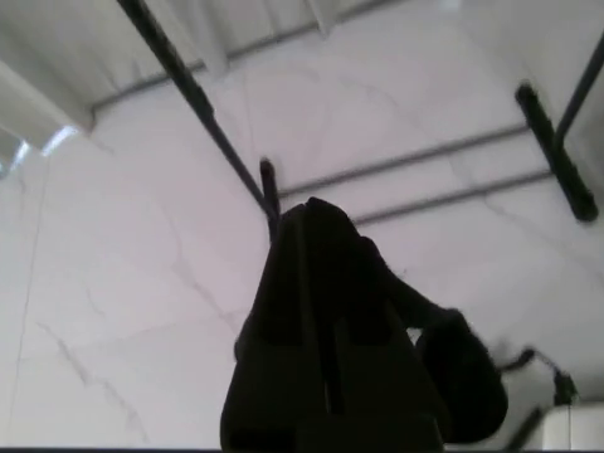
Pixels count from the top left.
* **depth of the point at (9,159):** 148.9 cm
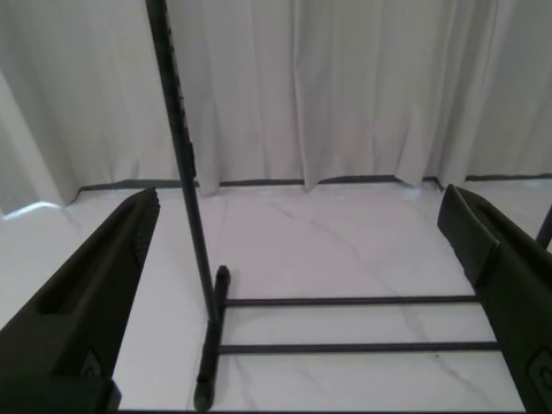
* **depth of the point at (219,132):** 142.8 cm
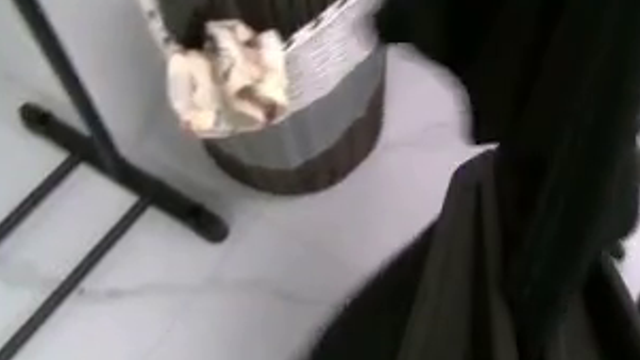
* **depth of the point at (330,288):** 109.9 cm
